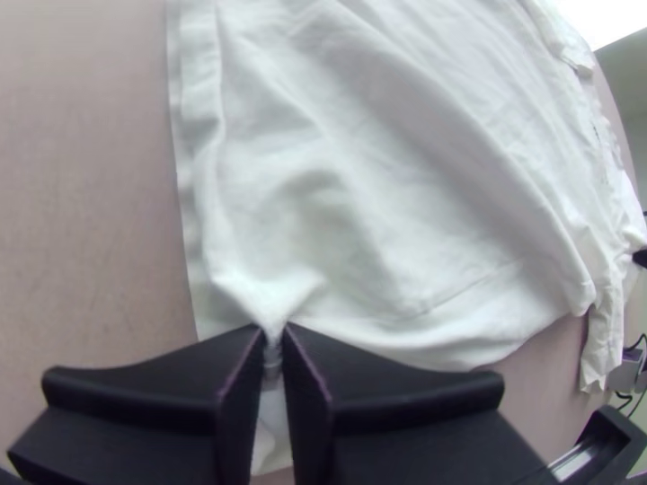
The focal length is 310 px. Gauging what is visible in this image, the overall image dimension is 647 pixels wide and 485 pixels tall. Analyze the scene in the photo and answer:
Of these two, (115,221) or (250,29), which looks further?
(250,29)

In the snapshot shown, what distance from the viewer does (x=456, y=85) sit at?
0.571 feet

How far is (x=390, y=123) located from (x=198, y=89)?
0.313ft

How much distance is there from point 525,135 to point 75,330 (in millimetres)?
313

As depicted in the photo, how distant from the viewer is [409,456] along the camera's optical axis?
0.036 metres

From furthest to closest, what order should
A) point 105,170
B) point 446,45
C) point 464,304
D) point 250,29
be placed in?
point 446,45
point 464,304
point 250,29
point 105,170

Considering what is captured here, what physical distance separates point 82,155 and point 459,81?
0.226 m

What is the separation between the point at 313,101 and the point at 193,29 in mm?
73

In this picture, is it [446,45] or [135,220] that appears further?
[446,45]

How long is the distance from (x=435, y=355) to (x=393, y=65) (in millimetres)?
151

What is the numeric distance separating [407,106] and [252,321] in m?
0.131

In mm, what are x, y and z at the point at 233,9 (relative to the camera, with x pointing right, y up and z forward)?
(-42, 126, 127)

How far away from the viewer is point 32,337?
3.44 inches

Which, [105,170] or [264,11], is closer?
[105,170]

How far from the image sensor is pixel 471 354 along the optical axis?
0.500 ft

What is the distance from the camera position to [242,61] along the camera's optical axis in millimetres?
125

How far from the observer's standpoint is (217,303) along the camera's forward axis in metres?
0.113

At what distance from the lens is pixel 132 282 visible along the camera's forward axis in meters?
0.107

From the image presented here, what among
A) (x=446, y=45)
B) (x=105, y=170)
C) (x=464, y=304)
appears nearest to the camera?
(x=105, y=170)

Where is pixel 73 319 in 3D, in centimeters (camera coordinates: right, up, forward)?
(-10.4, -3.3, 9.6)

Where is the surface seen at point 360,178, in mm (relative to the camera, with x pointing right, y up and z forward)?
(17, 29, 139)

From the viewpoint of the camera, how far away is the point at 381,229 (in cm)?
13.8

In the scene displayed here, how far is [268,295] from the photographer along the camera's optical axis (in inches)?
4.50
